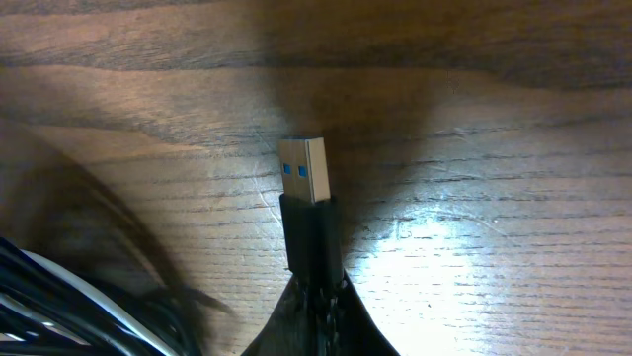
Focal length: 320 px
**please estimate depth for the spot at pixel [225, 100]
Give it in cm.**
I'd say 7.9 centimetres.

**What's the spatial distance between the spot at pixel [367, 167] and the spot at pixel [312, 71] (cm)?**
My estimate is 2.7 centimetres.

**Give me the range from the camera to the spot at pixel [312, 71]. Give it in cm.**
Depth: 7.1 centimetres.

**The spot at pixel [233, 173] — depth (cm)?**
Its depth is about 9.1 centimetres.

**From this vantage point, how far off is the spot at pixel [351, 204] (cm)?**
Maybe 8.7 centimetres.

